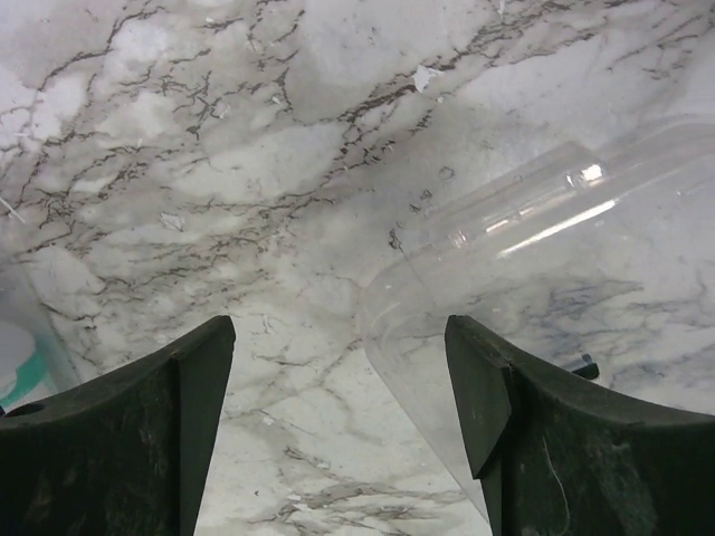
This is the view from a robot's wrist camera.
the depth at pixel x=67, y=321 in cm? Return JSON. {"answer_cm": 22.6}
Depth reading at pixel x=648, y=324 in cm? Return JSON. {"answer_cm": 20.0}
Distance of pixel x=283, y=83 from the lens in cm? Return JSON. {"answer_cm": 16.5}
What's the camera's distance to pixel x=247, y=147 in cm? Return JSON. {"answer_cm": 17.7}
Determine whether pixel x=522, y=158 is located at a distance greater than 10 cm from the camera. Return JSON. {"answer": true}
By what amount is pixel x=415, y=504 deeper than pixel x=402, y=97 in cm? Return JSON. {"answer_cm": 10.8}
